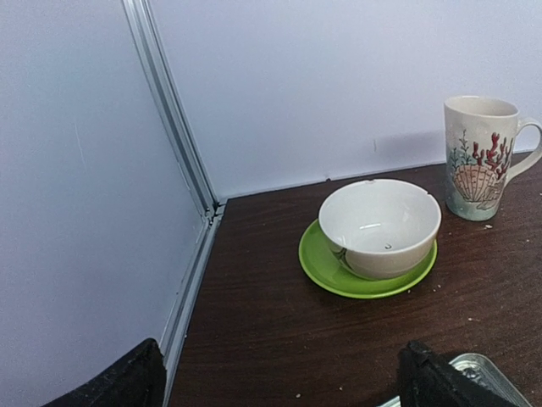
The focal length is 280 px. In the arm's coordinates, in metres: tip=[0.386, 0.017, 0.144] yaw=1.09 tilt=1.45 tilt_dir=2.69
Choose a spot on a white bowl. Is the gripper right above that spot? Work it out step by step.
White bowl: pixel (378, 224)
Where the gripper would land: below the picture
Error right in the picture ≈ 0.089 m
Error up in the picture ≈ 0.203 m
Picture right, in the arm's axes = (cos(yaw), sin(yaw)) = (cos(1.09), sin(1.09)) = (0.462, 0.887)
Picture up, in the arm's axes = (-sin(yaw), cos(yaw)) = (-0.887, 0.462)
Move = error right × picture right + error up × picture up = 0.089 × (0.462, 0.887) + 0.203 × (-0.887, 0.462) = (-0.139, 0.173) m
New position = tip + move = (0.386, 0.017) + (-0.139, 0.173) = (0.247, 0.190) m
Length of the move = √((-0.139)² + 0.173²) = 0.222 m
Lined up (within 0.02 m)? 0.222 ≥ 0.02, so no
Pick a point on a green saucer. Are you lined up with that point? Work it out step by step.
Green saucer: pixel (320, 264)
Where the gripper would land: below the picture
Error right in the picture ≈ 0.016 m
Error up in the picture ≈ 0.172 m
Picture right, in the arm's axes = (cos(yaw), sin(yaw)) = (cos(1.09), sin(1.09)) = (0.462, 0.887)
Picture up, in the arm's axes = (-sin(yaw), cos(yaw)) = (-0.887, 0.462)
Move = error right × picture right + error up × picture up = 0.016 × (0.462, 0.887) + 0.172 × (-0.887, 0.462) = (-0.145, 0.094) m
New position = tip + move = (0.386, 0.017) + (-0.145, 0.094) = (0.241, 0.111) m
Length of the move = √((-0.145)² + 0.094²) = 0.173 m
Lined up (within 0.02 m)? 0.173 ≥ 0.02, so no
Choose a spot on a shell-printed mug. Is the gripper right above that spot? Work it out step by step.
Shell-printed mug: pixel (484, 126)
Where the gripper would land: below the picture
Error right in the picture ≈ 0.212 m
Error up in the picture ≈ 0.192 m
Picture right, in the arm's axes = (cos(yaw), sin(yaw)) = (cos(1.09), sin(1.09)) = (0.462, 0.887)
Picture up, in the arm's axes = (-sin(yaw), cos(yaw)) = (-0.887, 0.462)
Move = error right × picture right + error up × picture up = 0.212 × (0.462, 0.887) + 0.192 × (-0.887, 0.462) = (-0.072, 0.277) m
New position = tip + move = (0.386, 0.017) + (-0.072, 0.277) = (0.314, 0.294) m
Length of the move = √((-0.072)² + 0.277²) = 0.286 m
Lined up (within 0.02 m)? 0.286 ≥ 0.02, so no
